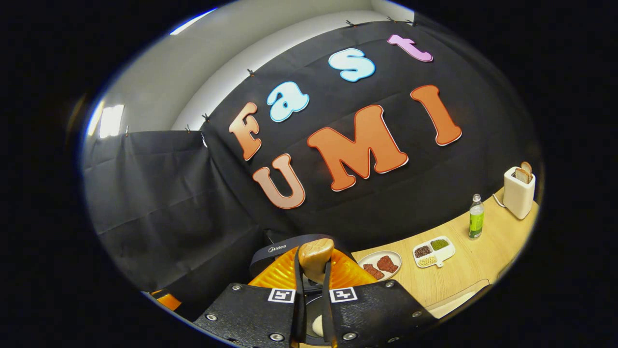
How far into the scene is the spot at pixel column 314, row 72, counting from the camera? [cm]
62.2 cm

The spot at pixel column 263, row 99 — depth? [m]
0.765 m

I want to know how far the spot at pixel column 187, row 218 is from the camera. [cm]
61.6 cm

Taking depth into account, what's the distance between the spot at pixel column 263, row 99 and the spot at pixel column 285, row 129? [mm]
279 mm

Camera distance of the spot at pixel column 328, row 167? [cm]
71.3 cm

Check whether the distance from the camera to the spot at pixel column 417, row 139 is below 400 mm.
No

